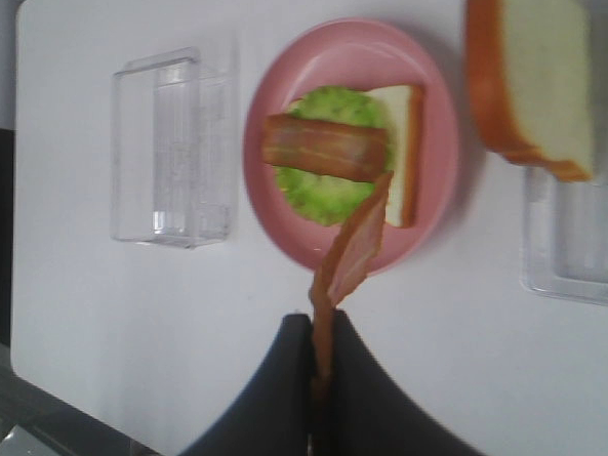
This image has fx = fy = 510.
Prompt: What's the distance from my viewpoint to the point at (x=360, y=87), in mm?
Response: Close to 422 mm.

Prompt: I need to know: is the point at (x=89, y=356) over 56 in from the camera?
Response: No.

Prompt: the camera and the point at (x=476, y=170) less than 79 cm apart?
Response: Yes.

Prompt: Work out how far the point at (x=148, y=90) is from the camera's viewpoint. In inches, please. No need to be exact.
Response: Roughly 23 in.

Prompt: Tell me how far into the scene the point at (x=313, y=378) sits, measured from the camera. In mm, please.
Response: Around 105 mm.

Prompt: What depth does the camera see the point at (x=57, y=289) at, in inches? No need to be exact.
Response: Roughly 29 in.

